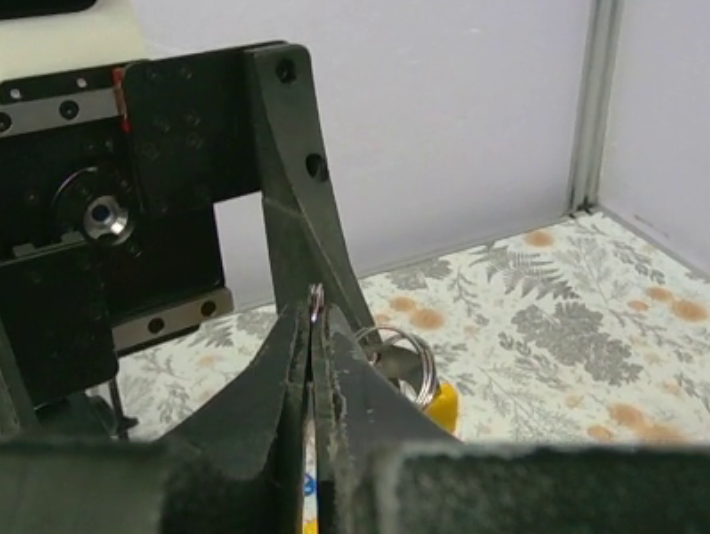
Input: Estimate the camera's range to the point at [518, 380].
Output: 29.2 in
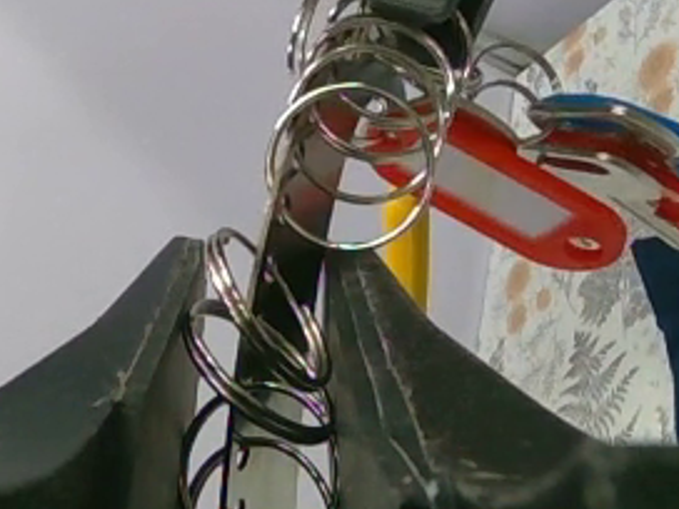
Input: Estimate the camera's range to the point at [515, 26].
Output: 40.8 in
